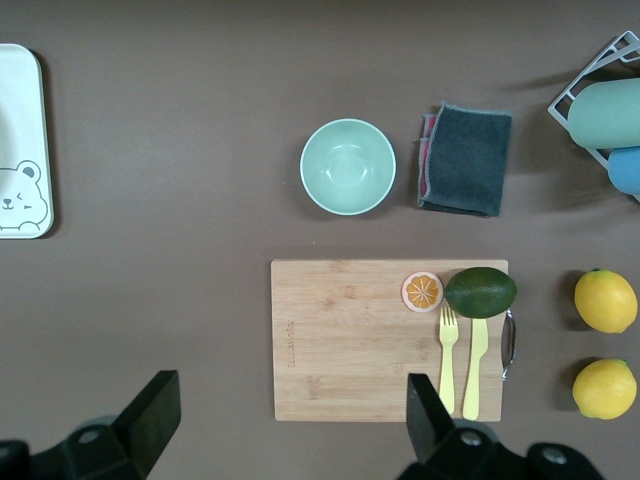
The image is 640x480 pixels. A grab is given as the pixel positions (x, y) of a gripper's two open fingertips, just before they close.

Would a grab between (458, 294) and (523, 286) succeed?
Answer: No

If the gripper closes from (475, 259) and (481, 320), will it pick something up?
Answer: Yes

